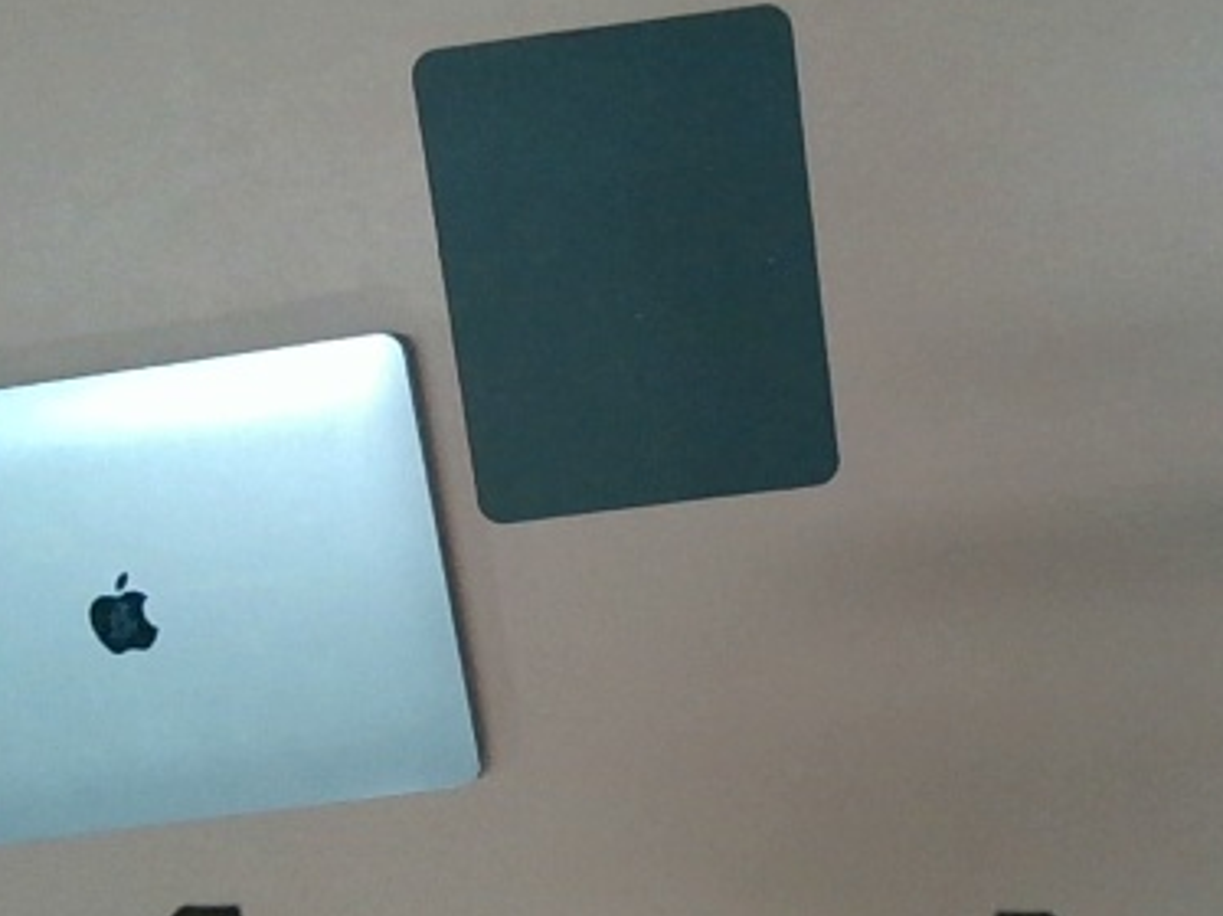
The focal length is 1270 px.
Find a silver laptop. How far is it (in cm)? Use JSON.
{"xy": [145, 597], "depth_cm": 57.9}
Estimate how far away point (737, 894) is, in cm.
61.0
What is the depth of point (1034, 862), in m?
0.61
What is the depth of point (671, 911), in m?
0.61
